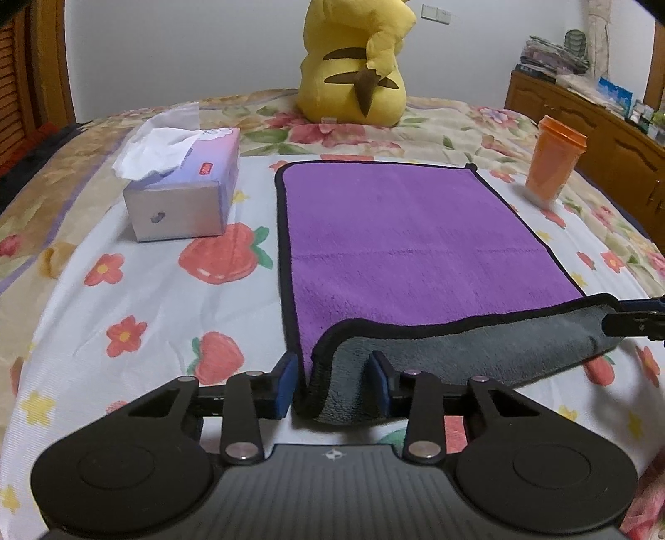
* **greater camera distance (the spot at <210, 175>, the spot at <498, 77>):** the spot at <498, 77>
* **yellow plush toy visible:** Y
* **the purple towel near <407, 232> depth value:** 28cm
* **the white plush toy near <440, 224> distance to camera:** no white plush toy in view
* **the spot at <312, 436> depth estimate:** 15cm
* **tissue box position in the image:** <182, 195>
